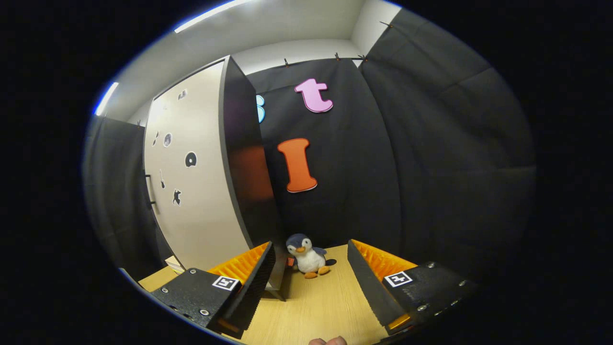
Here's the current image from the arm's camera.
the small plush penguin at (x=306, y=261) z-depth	20.0 inches
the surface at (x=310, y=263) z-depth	19.9 inches
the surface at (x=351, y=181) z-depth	32.1 inches
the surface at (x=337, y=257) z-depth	23.6 inches
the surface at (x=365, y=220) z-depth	32.5 inches
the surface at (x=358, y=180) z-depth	32.0 inches
